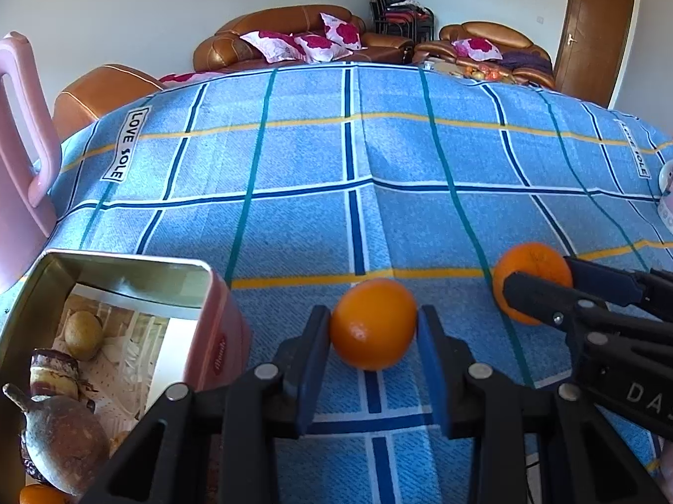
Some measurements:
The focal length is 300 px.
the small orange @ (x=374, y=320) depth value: 10.7 centimetres
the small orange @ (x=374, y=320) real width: 3.2 centimetres
